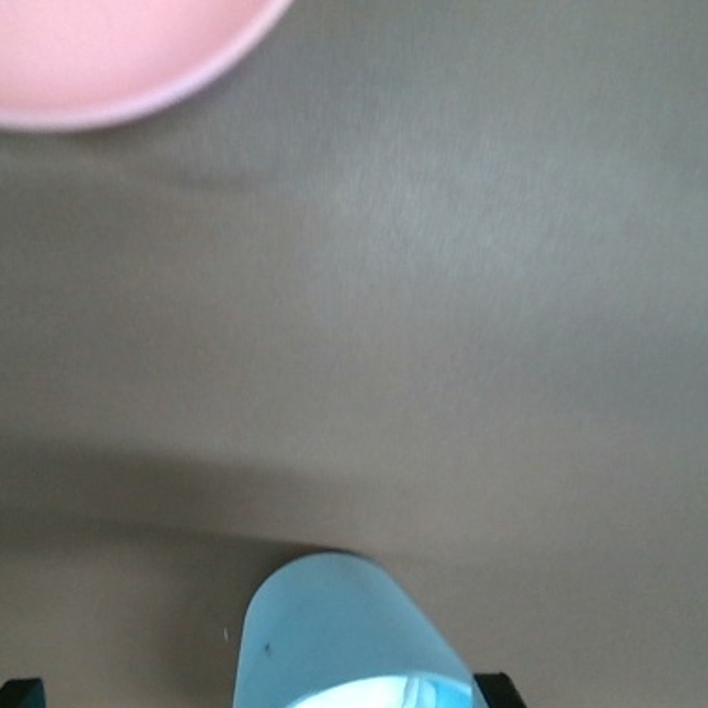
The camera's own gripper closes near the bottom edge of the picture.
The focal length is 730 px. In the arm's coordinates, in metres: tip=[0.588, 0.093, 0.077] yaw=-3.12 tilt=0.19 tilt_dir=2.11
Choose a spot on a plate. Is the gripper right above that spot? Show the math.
Plate: pixel (8, 49)
Spot straight below the gripper: (250, 534)
Offset right in the picture: about -0.054 m
Offset up in the picture: about 0.142 m
Picture right, in the arm's axes = (cos(yaw), sin(yaw)) = (cos(-3.12), sin(-3.12)) = (-1.000, -0.022)
Picture up, in the arm's axes = (-sin(yaw), cos(yaw)) = (0.022, -1.000)
Move = offset right * picture right + offset up * picture up = -0.054 * (-1.000, -0.022) + 0.142 * (0.022, -1.000) = (0.057, -0.141) m
Goal = tip + move = (0.588, 0.093) + (0.057, -0.141) = (0.645, -0.048) m
Length of the move = sqrt(0.057^2 + (-0.141)^2) = 0.152 m
Lined up (within 0.02 m)? 0.152 >= 0.02, so no
